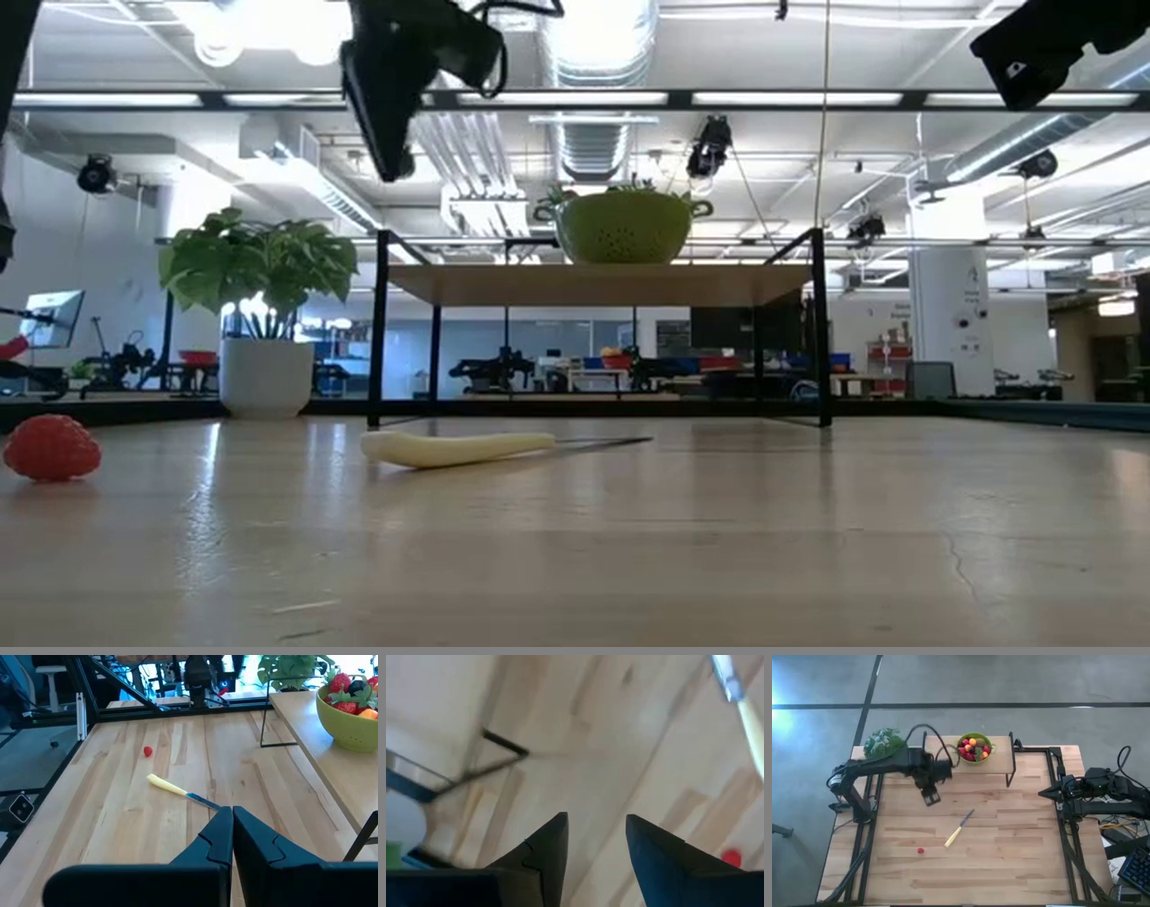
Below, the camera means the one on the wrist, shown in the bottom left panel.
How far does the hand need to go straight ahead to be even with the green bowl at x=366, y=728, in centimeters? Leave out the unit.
18.7
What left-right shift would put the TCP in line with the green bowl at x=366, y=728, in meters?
right 0.176
